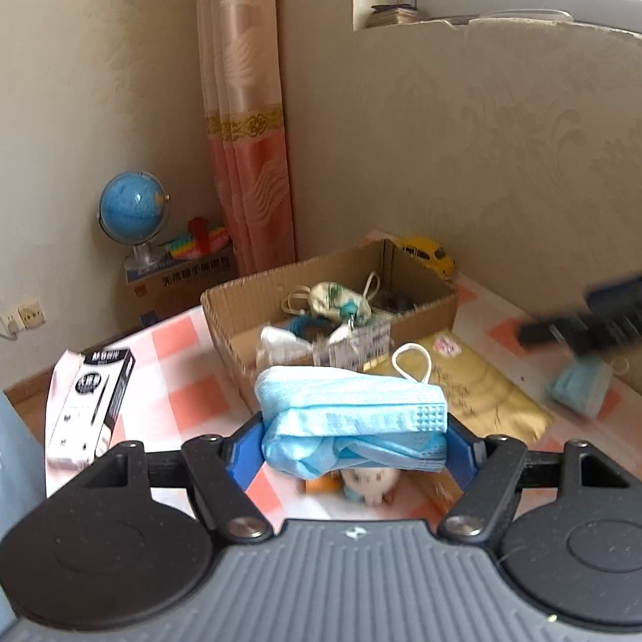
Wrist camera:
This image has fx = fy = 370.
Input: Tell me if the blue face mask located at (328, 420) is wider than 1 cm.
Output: Yes
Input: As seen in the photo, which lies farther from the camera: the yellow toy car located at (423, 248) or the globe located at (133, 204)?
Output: The globe
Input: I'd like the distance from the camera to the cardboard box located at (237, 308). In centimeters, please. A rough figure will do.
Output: 38 cm
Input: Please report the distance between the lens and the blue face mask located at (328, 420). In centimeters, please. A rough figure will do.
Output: 12 cm
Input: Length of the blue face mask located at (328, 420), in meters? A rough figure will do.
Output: 0.06 m
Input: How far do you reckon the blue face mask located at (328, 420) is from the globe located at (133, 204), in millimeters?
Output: 976 mm
